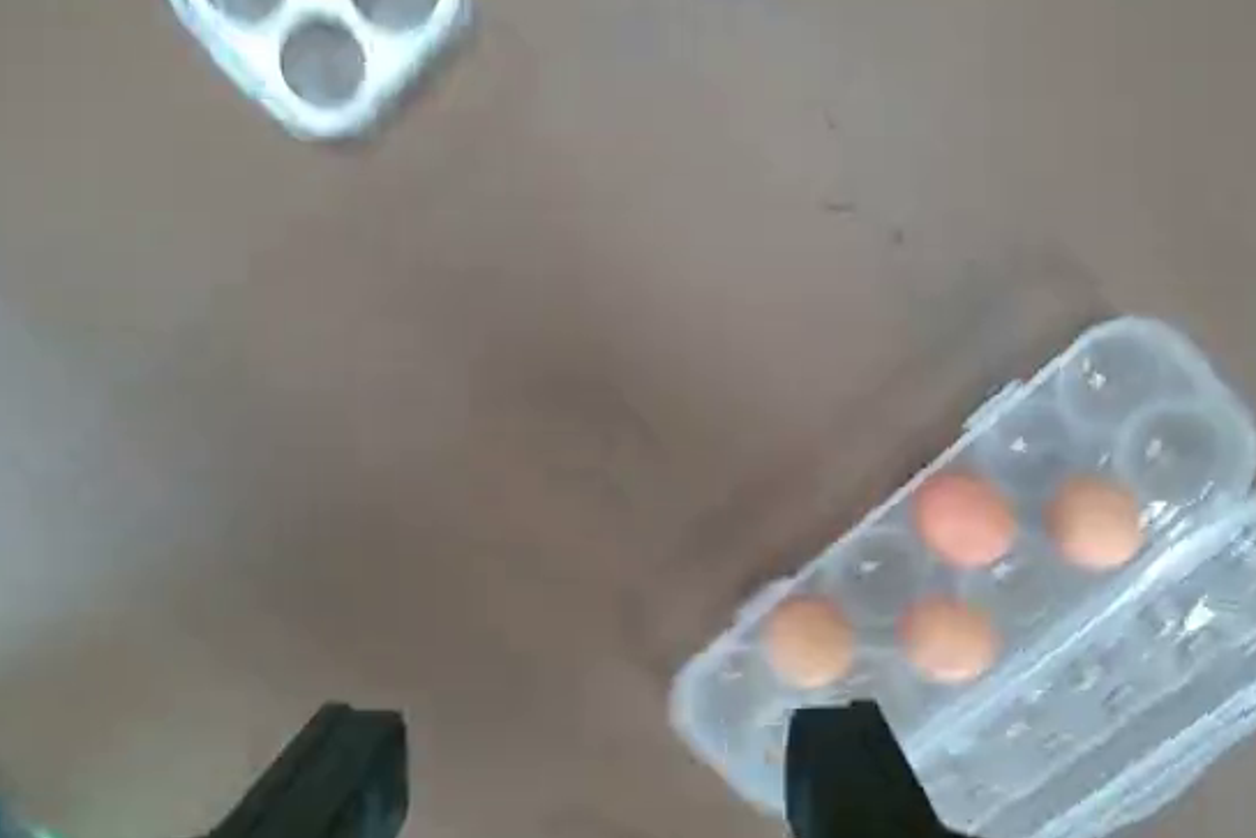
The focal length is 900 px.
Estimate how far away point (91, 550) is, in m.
0.482
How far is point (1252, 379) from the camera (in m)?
0.435
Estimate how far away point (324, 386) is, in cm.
45.3
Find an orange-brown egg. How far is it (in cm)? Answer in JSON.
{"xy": [809, 640], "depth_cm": 42.8}
